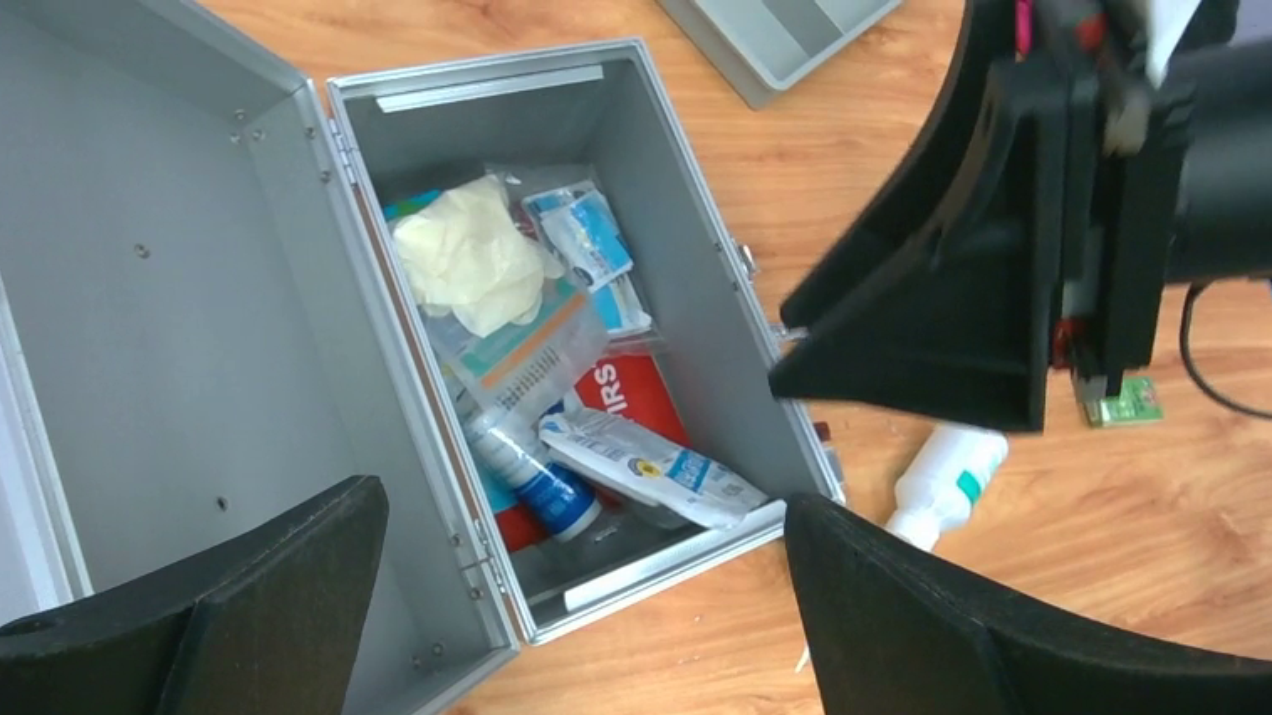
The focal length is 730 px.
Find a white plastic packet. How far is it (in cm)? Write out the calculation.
Location: (604, 445)
Edges: (544, 418), (744, 514)
Apparent size = √((744 − 544)² + (514 − 418)²) = 222 px
True size ≈ 10.8 cm
Distance = focal length × true size / apparent size = 730 × 10.8 / 222 = 35.5 cm
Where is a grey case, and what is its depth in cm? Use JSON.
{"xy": [150, 360], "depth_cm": 21.6}
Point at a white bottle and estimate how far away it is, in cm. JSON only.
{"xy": [940, 487], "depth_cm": 44.0}
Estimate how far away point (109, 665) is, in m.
0.066
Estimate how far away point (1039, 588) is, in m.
0.493
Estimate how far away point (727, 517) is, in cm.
31.6
